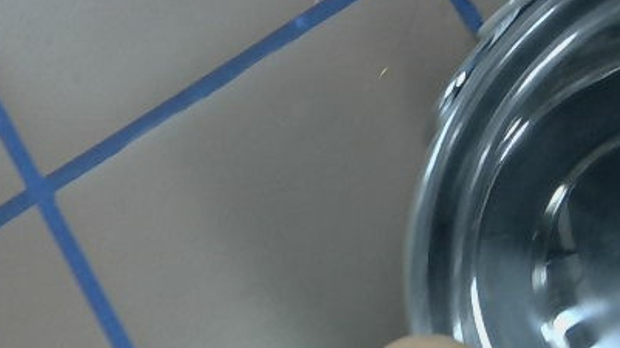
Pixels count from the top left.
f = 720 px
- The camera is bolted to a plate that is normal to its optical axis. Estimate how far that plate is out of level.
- ~12 degrees.
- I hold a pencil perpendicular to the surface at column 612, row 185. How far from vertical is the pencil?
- ~19 degrees.
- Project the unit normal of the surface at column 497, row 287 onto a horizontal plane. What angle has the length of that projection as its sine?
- ~43 degrees.
